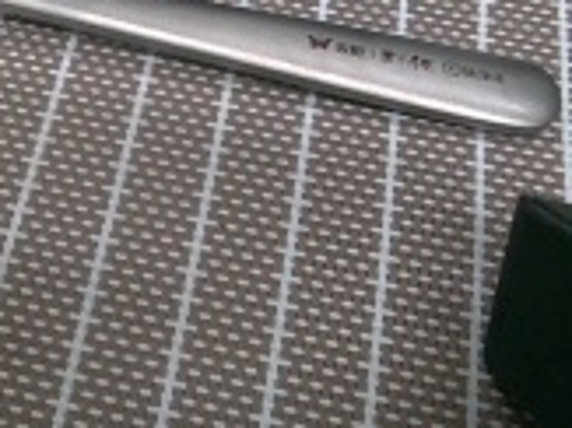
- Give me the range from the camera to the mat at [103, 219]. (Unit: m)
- About 0.103 m.
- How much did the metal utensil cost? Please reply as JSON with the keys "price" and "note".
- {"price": null, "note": "The photo doesn't show what it cost, so I can't tell."}
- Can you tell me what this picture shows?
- A silver metal handle with small dark markings lies across a woven brown-grey surface with pale stripes, and a dark object shows at the right edge.
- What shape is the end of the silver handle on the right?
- Smoothly rounded
